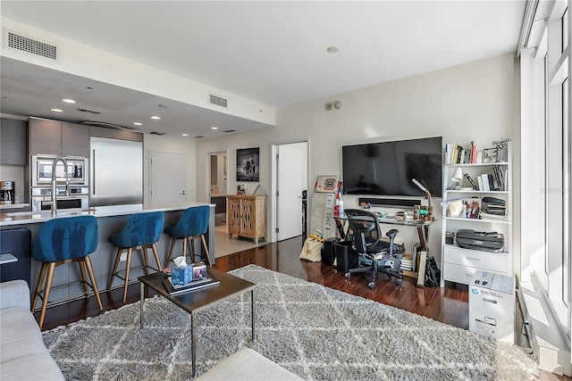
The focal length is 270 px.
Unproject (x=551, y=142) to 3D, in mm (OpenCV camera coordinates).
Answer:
(2325, -422, 2391)

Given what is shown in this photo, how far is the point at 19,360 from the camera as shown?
1.22 m

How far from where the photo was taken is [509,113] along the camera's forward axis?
308 centimetres

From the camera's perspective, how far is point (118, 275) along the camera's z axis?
10.3 ft

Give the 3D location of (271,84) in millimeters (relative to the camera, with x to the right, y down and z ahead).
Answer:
(-220, -1583, 4070)

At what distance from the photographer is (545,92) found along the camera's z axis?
2744mm

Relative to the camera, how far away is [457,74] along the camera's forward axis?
3428 millimetres

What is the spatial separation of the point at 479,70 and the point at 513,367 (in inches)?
122

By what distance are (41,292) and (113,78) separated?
7.50 ft

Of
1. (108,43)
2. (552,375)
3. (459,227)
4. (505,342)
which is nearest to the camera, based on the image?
(552,375)

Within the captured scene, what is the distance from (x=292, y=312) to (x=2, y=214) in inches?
119

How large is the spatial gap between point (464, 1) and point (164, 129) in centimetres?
545

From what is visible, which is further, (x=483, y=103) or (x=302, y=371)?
(x=483, y=103)

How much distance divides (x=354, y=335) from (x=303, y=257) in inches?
86.9

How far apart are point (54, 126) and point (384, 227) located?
18.2ft

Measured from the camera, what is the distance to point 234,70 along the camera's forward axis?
3.54m

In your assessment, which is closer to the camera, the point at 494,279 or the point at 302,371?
the point at 302,371

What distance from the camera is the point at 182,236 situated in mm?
3350

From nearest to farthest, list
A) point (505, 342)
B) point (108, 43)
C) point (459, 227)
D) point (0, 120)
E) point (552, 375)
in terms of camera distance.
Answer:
1. point (552, 375)
2. point (505, 342)
3. point (108, 43)
4. point (459, 227)
5. point (0, 120)

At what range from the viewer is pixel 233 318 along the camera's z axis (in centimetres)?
238

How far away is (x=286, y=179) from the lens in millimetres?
5754

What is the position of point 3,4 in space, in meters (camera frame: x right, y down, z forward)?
(-2.28, -1.51, 2.21)

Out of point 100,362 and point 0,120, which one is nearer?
point 100,362
